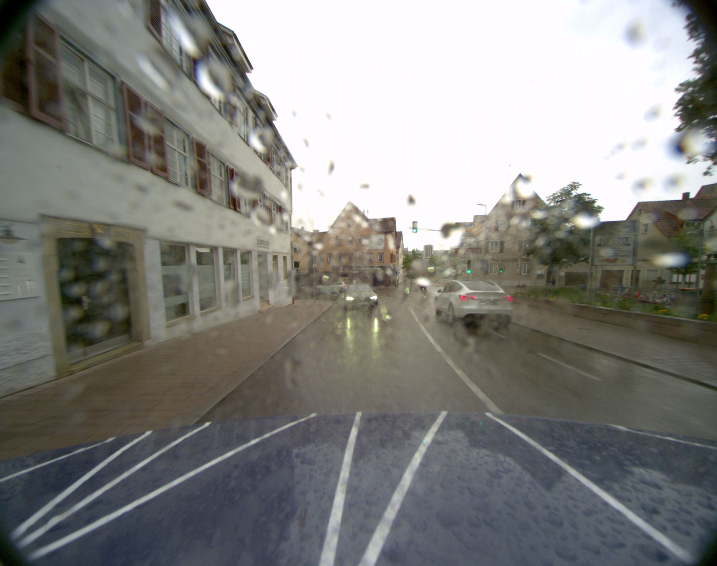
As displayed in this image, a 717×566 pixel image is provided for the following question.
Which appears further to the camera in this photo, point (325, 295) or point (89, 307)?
point (325, 295)

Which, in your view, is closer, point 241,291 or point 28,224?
point 28,224

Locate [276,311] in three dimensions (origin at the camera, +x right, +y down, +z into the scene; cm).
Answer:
(-462, 143, 1398)

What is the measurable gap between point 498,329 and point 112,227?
929cm

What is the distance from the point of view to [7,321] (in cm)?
336

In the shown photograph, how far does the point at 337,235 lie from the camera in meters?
43.2

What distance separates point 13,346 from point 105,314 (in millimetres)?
1579

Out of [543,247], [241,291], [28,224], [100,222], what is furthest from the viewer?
[543,247]

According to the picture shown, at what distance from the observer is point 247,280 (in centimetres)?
1119

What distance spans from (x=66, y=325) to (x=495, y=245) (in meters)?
41.3

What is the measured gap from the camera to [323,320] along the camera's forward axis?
11150 millimetres

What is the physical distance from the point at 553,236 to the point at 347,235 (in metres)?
30.9

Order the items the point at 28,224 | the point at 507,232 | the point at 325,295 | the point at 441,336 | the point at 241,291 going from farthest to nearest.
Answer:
the point at 507,232 > the point at 325,295 > the point at 241,291 > the point at 441,336 > the point at 28,224

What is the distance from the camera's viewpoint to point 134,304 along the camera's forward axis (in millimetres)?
5313

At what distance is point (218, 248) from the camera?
8.32 meters

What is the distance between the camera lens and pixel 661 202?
110 feet

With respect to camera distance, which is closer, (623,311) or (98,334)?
(98,334)

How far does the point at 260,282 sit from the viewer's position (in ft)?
44.2

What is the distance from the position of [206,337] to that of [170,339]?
0.94 metres

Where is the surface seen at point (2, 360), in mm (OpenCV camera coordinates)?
(-4639, 964, 3266)

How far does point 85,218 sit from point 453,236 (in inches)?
818

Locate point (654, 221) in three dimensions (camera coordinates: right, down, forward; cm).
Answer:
(3738, -814, 3192)

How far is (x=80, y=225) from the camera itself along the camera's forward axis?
13.8ft
